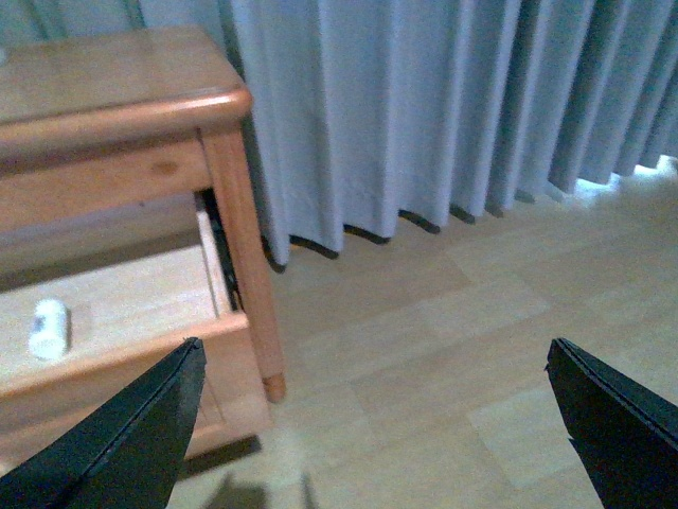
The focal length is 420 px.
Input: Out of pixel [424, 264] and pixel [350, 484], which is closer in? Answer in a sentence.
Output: Between pixel [350, 484] and pixel [424, 264], the nearer to the camera turns out to be pixel [350, 484].
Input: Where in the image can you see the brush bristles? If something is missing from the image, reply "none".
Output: none
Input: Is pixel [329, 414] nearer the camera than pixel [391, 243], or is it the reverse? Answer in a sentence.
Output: When pixel [329, 414] and pixel [391, 243] are compared by distance to the camera, the closer is pixel [329, 414].
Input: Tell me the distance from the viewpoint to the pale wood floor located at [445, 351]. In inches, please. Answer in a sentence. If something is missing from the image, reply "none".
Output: Along the camera's viewing axis, the pale wood floor located at [445, 351] is 30.5 inches out.
